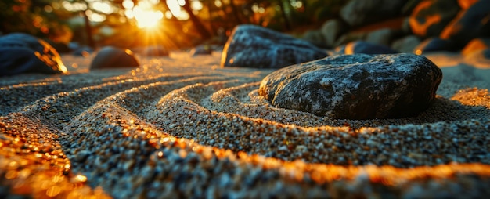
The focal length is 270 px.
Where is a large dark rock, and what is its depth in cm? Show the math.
Pixel: (355, 86)
Endpoints: (258, 91), (440, 81)
Size in the image = √((440 − 258)² + (91 − 81)²) = 182 px
Actual size ≈ 27.0 cm
Distance from the camera = focal length × actual size / size in the image = 270 × 27.0 / 182 = 40.1 cm
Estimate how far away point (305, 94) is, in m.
0.406
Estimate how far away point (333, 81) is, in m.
0.396
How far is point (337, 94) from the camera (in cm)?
39.0
